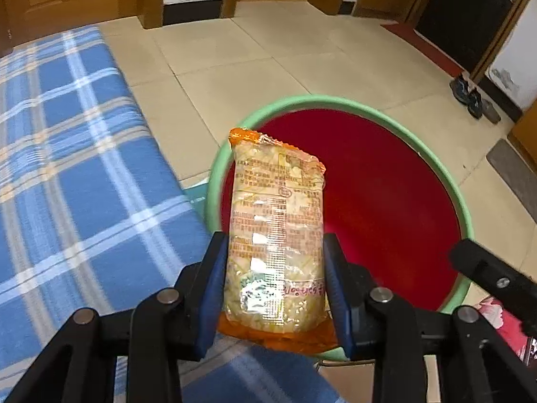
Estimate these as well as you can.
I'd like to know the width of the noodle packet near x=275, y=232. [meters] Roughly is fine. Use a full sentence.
The noodle packet near x=275, y=232 has a width of 0.04m.
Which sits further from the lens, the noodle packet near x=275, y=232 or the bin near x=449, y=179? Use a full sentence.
In this photo, of the bin near x=449, y=179 and the noodle packet near x=275, y=232, the more distant one is the bin.
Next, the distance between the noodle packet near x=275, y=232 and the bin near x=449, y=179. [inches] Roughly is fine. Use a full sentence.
A straight line from the noodle packet near x=275, y=232 to the bin near x=449, y=179 would be 9in long.
